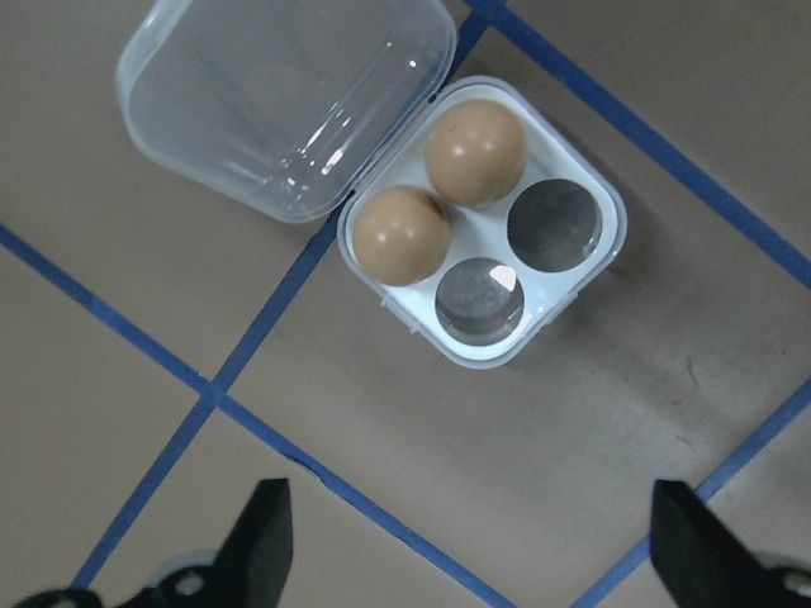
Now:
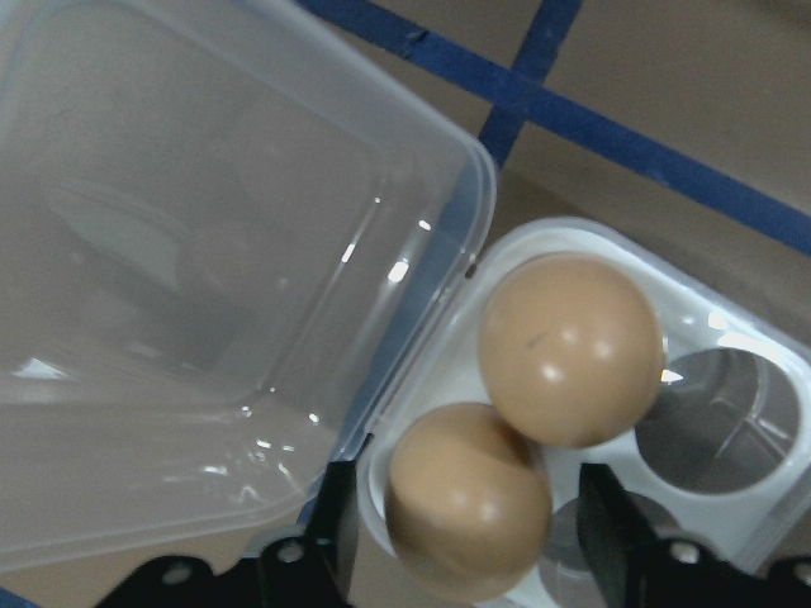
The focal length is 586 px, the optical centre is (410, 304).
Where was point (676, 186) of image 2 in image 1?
[570, 87]
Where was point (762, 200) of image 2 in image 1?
[619, 107]
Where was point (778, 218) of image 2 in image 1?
[626, 120]
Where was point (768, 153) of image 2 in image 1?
[628, 78]
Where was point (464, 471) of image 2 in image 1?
[402, 204]
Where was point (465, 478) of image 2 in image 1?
[402, 207]
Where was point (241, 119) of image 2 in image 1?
out of view
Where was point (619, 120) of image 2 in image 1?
[545, 36]
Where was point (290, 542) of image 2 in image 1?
on the gripper
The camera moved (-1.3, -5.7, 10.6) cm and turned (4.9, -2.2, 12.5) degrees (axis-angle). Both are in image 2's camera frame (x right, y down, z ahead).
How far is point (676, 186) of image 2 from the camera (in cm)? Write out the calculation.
In image 1: (570, 87)
Lens distortion: small
Without the rotation = (570, 87) rotated by (-4.9, 2.2, -12.5) degrees = (544, 109)
Parallax in x = 544 − 676 = -132 px
Pixels from centre = 544 − 410 = 134 px
Depth = (focal length × move right − pixels from centre × move ahead) ÷ parallax = (586 × (-1.3) − 134 × 10.6) ÷ (-132) = (-761.8 − 1420.4) ÷ (-132) = -2182.2 ÷ (-132) = 16.5 cm
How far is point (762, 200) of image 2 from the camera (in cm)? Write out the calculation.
In image 1: (619, 107)
Lens distortion: small
Without the rotation = (619, 107) rotated by (-4.9, 2.2, -12.5) degrees = (597, 117)
Parallax in x = 597 − 762 = -165 px
Pixels from centre = 597 − 410 = 187 px
Depth = (focal length × move right − pixels from centre × move ahead) ÷ parallax = (586 × (-1.3) − 187 × 10.6) ÷ (-165) = (-761.8 − 1982.2) ÷ (-165) = -2744 ÷ (-165) = 16.6 cm
